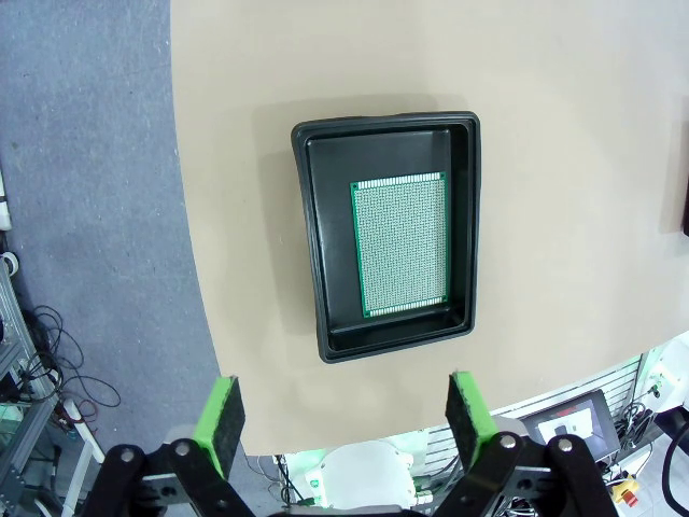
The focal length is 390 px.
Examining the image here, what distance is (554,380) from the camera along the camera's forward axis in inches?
17.14

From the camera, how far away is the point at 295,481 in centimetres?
58.8

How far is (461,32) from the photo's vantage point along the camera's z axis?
0.265 m

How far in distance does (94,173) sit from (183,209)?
1.066ft

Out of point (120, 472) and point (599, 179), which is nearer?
point (120, 472)

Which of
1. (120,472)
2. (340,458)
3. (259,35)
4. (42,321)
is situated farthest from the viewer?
(42,321)

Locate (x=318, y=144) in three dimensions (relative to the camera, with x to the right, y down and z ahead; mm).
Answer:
(-19, -87, 276)

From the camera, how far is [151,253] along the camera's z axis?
113.4cm

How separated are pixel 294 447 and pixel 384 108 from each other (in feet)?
1.143

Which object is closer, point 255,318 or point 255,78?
point 255,78

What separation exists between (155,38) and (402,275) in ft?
3.480

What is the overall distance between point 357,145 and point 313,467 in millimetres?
521

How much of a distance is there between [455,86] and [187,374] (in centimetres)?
135.5

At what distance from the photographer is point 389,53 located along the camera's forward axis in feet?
0.864

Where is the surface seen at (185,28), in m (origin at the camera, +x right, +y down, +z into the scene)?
(-0.115, -0.170, 0.228)

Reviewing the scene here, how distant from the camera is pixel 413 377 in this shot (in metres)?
0.381

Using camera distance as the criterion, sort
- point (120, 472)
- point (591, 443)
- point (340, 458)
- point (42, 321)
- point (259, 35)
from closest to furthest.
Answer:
point (120, 472)
point (259, 35)
point (340, 458)
point (591, 443)
point (42, 321)

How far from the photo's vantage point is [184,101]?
0.249 m

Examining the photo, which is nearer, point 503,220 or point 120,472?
point 120,472

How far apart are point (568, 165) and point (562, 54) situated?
0.358ft

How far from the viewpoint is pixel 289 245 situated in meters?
0.306

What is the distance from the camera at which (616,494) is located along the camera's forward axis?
2.730 feet

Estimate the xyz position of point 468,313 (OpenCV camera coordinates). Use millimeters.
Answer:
(110, 44, 327)
